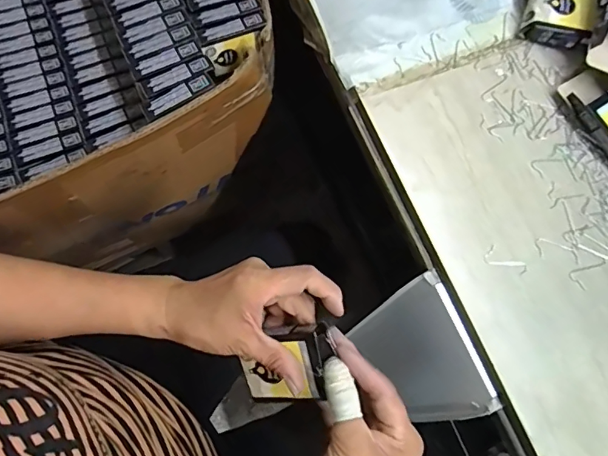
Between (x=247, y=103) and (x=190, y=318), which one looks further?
(x=247, y=103)

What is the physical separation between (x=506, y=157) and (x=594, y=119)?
8.2 centimetres

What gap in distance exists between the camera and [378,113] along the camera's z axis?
439 millimetres

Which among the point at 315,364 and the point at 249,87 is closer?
the point at 315,364

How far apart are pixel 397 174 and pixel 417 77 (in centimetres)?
10.1

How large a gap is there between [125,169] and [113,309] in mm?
185

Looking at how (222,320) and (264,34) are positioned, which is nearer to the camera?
(222,320)

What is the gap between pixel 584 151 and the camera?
44.1cm

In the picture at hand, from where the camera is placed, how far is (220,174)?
0.683 metres

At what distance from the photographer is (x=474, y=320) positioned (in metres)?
0.392

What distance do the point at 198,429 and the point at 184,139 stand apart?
11.36 inches

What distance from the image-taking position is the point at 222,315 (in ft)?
1.096

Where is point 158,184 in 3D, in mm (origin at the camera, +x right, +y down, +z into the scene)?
(-180, -53, 586)

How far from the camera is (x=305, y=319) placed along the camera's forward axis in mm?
354

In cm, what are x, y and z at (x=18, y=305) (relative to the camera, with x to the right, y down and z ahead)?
(-20.7, 5.6, 34.2)

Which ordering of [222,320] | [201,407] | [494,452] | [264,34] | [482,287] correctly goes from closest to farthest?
1. [222,320]
2. [482,287]
3. [264,34]
4. [201,407]
5. [494,452]

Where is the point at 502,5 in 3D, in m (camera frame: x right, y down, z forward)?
(0.195, -0.219, 0.479)

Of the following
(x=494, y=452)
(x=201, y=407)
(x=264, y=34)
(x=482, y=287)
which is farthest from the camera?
(x=494, y=452)

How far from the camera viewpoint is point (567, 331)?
38.7 centimetres

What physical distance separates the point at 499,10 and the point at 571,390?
0.354m

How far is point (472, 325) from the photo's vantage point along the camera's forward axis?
1.285 feet

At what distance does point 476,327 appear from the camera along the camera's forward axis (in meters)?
0.390

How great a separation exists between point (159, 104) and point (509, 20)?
34.8 centimetres
